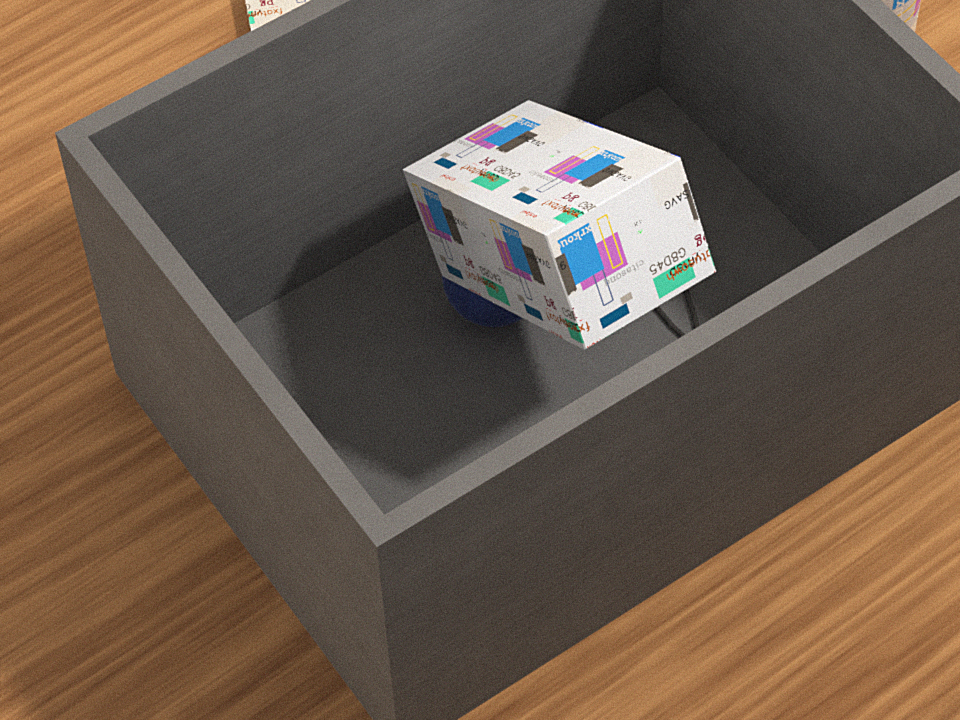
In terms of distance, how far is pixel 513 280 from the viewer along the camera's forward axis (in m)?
1.33

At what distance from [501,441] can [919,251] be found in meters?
0.28

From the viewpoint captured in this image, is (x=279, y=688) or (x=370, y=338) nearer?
(x=279, y=688)

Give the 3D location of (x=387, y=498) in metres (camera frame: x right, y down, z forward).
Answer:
(-0.052, 0.078, 1.405)

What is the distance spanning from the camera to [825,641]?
135.2cm

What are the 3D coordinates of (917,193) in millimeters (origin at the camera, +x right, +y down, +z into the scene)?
(238, -91, 1361)

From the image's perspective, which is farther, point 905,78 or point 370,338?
point 370,338

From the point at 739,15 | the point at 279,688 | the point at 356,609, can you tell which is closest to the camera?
the point at 356,609

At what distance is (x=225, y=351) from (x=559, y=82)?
38.2 cm

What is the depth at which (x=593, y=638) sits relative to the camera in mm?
1356

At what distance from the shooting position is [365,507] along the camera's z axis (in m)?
1.15

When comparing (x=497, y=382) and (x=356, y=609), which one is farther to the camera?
(x=497, y=382)

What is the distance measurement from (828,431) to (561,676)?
196 millimetres

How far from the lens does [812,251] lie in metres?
1.50

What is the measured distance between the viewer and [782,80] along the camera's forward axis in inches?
56.23

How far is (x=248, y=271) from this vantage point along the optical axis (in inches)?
56.94

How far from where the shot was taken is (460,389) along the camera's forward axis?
144.5 centimetres

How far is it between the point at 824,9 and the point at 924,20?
274 millimetres

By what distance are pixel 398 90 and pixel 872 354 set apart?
0.31 m

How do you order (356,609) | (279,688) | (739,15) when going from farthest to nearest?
(739,15) > (279,688) > (356,609)

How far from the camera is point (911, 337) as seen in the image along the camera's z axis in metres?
1.33

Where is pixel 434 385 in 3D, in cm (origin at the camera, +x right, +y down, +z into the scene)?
(-2.6, 1.5, 144.7)

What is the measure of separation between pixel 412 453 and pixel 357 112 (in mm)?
195
